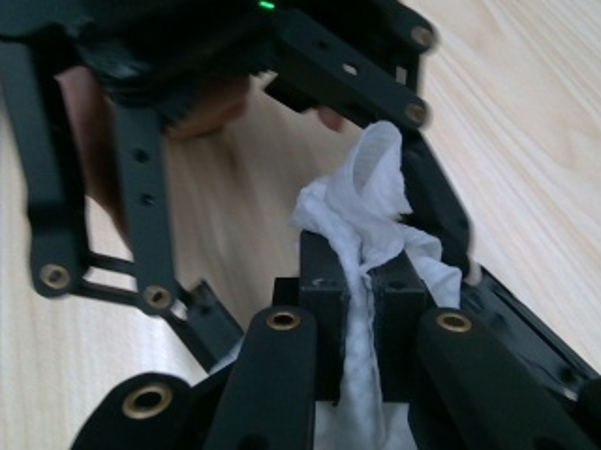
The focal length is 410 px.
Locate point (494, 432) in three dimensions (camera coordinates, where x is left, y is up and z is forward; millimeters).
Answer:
(-22, -24, 46)

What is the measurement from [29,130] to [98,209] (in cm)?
9.1

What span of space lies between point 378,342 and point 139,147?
68 mm

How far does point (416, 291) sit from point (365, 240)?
0.80 inches

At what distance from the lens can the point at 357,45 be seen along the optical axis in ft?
0.398

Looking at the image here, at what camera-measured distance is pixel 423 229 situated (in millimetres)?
130

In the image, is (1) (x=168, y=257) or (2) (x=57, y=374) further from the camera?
(2) (x=57, y=374)

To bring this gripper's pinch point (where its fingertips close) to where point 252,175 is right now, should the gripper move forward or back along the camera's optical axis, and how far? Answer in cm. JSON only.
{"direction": "forward", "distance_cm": 6.5}

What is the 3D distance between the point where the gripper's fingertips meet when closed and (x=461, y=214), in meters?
0.042

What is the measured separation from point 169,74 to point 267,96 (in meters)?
0.109

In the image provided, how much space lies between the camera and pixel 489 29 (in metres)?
0.215

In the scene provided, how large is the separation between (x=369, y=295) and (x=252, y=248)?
8.4cm

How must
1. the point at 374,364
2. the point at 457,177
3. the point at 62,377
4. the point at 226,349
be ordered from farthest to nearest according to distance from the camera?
the point at 457,177
the point at 62,377
the point at 226,349
the point at 374,364

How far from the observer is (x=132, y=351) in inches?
5.66

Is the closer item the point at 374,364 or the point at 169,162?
the point at 374,364

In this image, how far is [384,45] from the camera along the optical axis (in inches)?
4.80

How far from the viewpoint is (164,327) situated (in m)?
0.147

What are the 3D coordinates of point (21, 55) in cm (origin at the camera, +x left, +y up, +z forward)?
(5.8, 3.6, 8.5)

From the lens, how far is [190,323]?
101 millimetres

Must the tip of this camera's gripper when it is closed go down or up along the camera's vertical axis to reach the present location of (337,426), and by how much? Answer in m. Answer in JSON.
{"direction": "down", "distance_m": 0.032}

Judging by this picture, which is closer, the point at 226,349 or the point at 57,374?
the point at 226,349

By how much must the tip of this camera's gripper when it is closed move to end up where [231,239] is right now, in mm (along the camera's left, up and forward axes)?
(37, 1, 51)

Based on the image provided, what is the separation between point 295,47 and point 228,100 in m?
0.046

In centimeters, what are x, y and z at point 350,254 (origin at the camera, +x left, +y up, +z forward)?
(-1.1, -0.6, 8.9)

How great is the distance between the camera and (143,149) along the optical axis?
95 millimetres

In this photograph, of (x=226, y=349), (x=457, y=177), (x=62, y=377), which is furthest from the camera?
(x=457, y=177)

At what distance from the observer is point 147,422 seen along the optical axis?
2.00 inches
